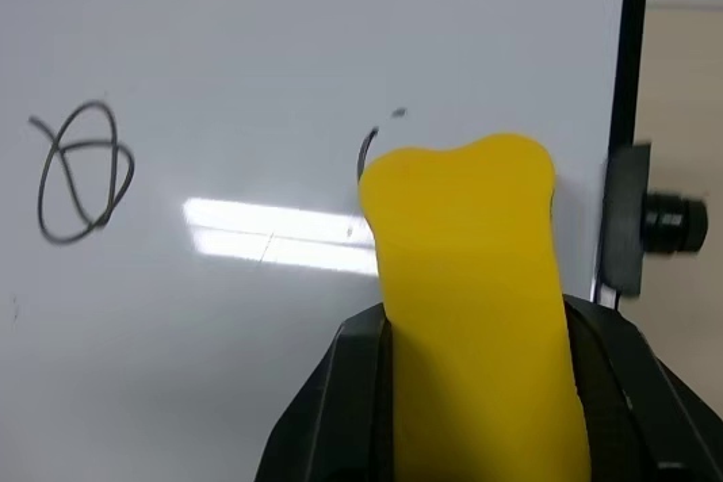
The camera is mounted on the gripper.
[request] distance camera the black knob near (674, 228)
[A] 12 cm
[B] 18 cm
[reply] [A] 12 cm
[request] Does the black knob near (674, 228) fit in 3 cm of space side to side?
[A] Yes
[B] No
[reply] [A] Yes
